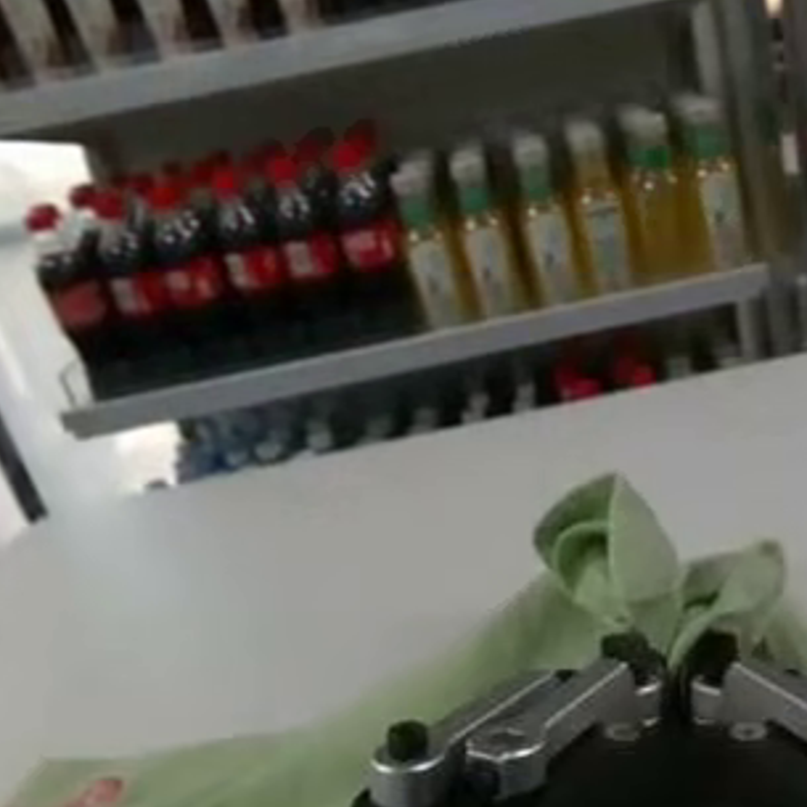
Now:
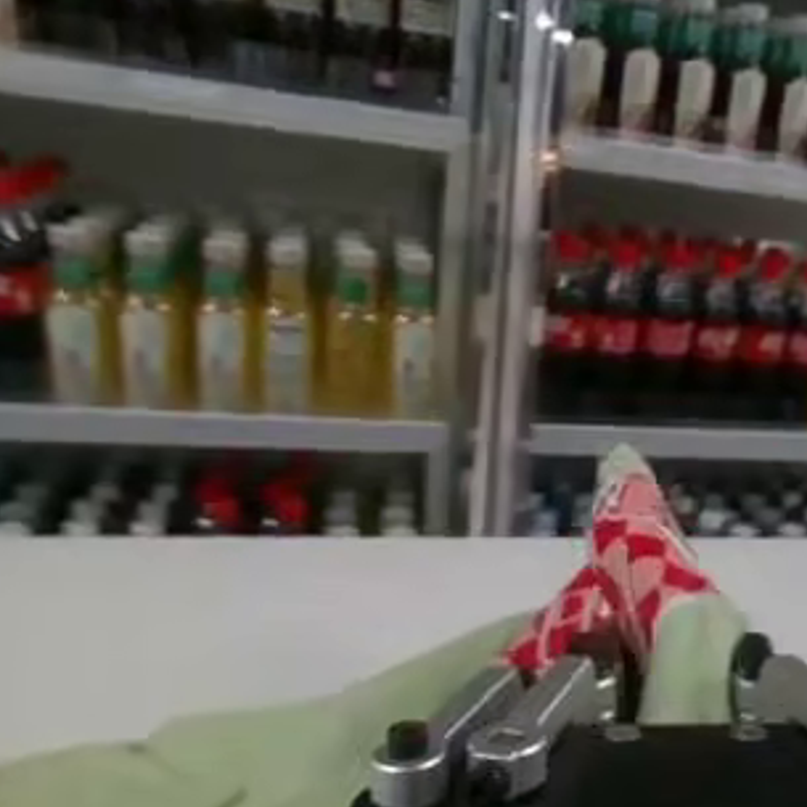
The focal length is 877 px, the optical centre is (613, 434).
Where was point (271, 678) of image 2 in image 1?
[781, 475]
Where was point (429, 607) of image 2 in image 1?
out of view
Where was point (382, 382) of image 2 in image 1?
[694, 240]
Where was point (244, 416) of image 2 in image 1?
[579, 304]
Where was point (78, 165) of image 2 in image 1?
[376, 121]
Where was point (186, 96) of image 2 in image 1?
[467, 19]
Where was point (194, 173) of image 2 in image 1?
[470, 96]
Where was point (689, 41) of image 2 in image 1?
out of view
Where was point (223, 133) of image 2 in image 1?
[485, 50]
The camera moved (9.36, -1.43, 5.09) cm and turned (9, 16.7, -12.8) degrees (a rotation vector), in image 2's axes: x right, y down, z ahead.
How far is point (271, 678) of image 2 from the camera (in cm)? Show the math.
Match in image 1: (781, 475)
Lens distortion: small
Without the rotation = (781, 475) rotated by (-9, -16.7, 12.8) degrees = (496, 622)
Parallax in x = 496 - 271 = 225 px
Pixels from centre = 496 - 613 = -117 px
Depth = (focal length · move right - pixels from centre · move ahead) / parallax = (877 · 9.36 - (-117) · 5.09) / 225 = (8208.72 - (-595.53)) / 225 = 8804.25 / 225 = 39.1 cm
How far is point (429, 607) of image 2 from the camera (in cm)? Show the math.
Match in image 1: out of view, so can't triangulate
Estimated depth ≈ 46.6 cm
